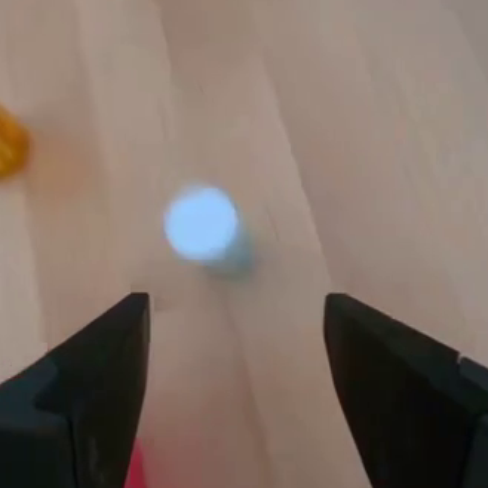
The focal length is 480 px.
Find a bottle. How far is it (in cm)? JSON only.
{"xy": [205, 230], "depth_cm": 16.6}
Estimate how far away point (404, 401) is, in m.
0.076
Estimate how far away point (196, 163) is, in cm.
23.9
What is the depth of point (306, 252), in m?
0.217
